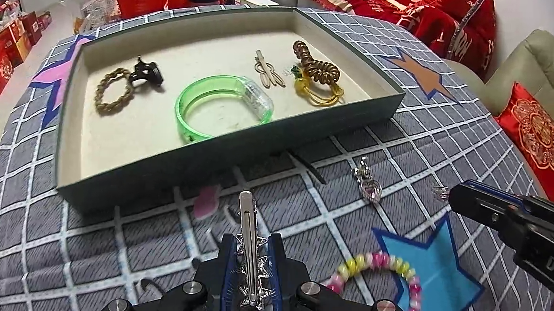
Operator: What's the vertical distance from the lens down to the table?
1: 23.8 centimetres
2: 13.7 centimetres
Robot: 2
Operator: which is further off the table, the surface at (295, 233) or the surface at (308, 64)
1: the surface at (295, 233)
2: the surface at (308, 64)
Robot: 2
